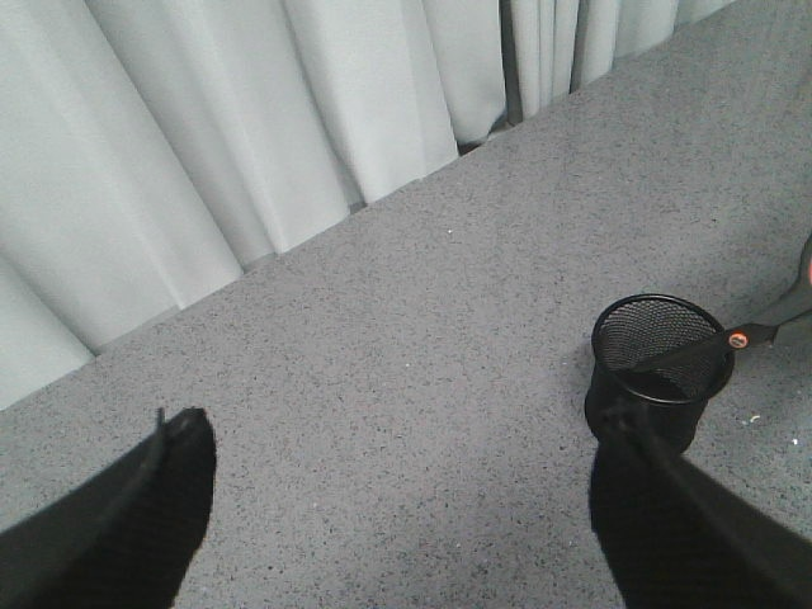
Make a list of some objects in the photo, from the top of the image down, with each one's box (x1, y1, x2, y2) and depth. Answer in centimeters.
- white curtain: [0, 0, 730, 409], 50.6 cm
- black mesh pen cup: [585, 294, 735, 452], 46.8 cm

